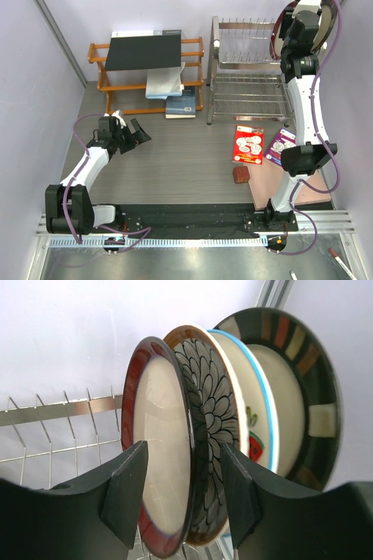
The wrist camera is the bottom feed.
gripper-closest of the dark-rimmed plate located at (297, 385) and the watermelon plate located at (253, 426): The watermelon plate
